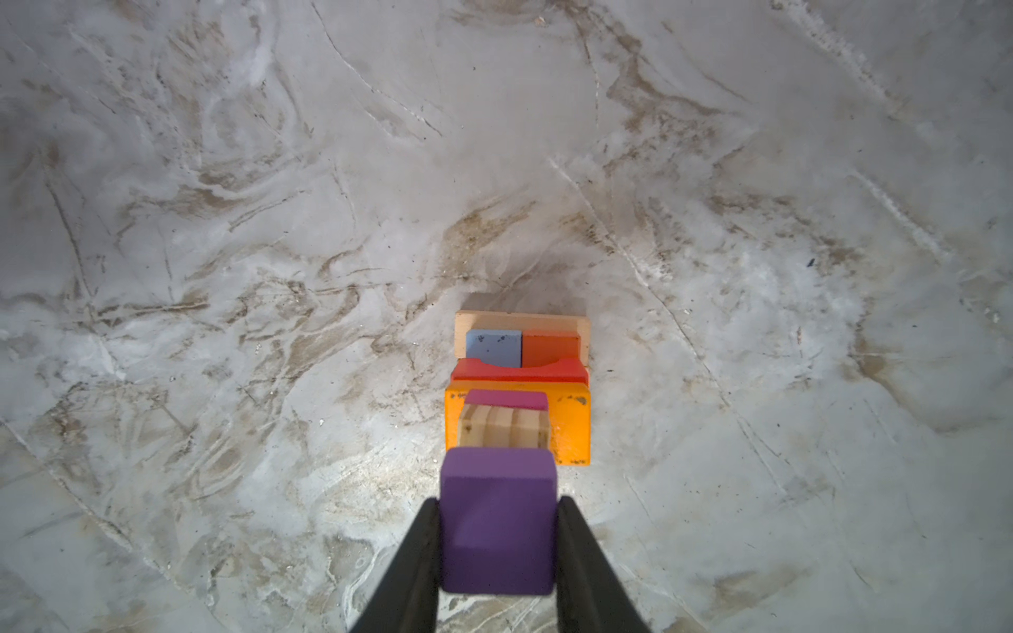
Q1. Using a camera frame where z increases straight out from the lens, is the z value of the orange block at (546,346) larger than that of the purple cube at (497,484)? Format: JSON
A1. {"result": "yes"}

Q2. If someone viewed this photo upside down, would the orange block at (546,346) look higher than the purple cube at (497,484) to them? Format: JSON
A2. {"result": "no"}

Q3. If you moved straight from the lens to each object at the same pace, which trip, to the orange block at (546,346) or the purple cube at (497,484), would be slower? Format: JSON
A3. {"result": "the orange block"}

